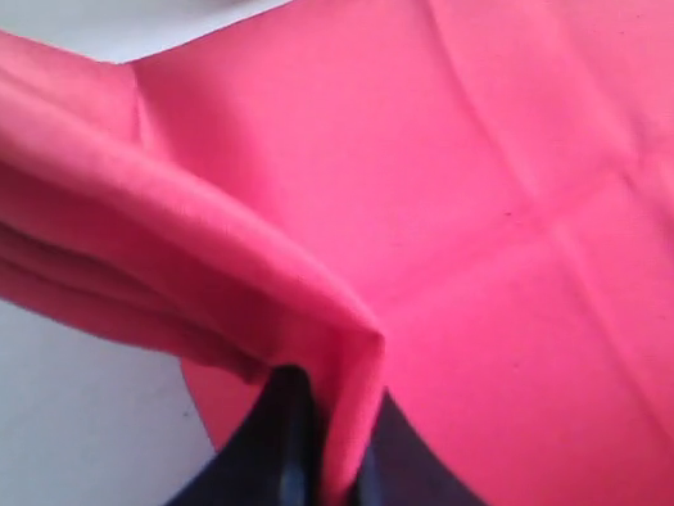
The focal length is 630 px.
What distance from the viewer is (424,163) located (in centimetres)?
28.8

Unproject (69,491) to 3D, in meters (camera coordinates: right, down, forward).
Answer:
(-0.103, 0.091, 0.246)

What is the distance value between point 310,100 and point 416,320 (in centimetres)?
11.0

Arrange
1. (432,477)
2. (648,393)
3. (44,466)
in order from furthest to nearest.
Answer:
(648,393)
(44,466)
(432,477)

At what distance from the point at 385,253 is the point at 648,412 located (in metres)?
0.131

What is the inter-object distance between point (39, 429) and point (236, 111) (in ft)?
0.502

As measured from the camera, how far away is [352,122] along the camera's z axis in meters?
0.288

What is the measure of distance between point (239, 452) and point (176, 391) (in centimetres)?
18.7

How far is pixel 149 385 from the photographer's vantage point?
0.847 ft

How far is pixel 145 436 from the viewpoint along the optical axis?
254mm

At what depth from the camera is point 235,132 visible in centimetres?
27.6

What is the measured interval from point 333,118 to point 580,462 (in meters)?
0.180

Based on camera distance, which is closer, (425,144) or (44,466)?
(44,466)

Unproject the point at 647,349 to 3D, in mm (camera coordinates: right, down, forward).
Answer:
(136, 42, 284)

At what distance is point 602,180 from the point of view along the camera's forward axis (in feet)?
0.983

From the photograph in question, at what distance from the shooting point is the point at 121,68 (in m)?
0.283

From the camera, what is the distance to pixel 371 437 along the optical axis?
0.087m

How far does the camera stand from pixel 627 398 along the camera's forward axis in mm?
277

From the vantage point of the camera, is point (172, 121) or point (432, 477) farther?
point (172, 121)

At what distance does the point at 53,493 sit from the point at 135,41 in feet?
0.642

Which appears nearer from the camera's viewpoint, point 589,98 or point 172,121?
point 172,121

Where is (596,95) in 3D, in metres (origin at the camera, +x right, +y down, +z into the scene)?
(0.126, -0.077, 0.310)

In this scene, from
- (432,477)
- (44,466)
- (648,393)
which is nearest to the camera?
(432,477)
